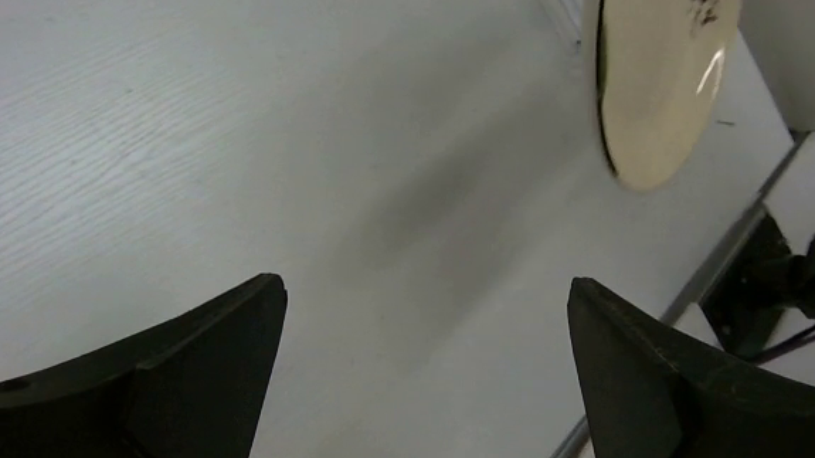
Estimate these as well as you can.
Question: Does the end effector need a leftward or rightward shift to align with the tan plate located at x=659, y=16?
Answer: Right.

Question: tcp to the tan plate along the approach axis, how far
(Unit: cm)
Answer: 14.9 cm.

